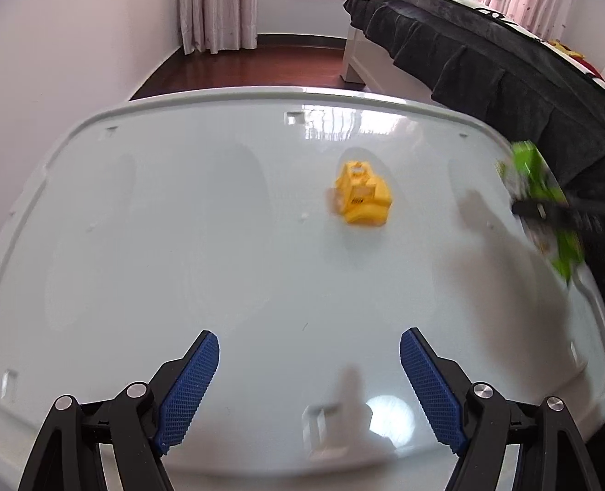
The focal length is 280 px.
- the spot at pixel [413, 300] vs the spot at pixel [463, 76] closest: The spot at pixel [413, 300].
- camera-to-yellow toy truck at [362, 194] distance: 19.8 centimeters.
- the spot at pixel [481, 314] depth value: 16.6 centimeters.
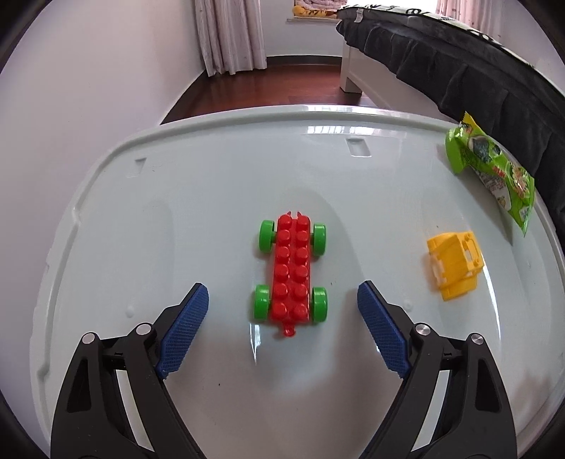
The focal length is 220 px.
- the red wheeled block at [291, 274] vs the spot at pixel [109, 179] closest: The red wheeled block at [291, 274].
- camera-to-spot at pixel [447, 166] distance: 17.5 centimeters.
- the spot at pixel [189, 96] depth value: 105.1 centimeters.
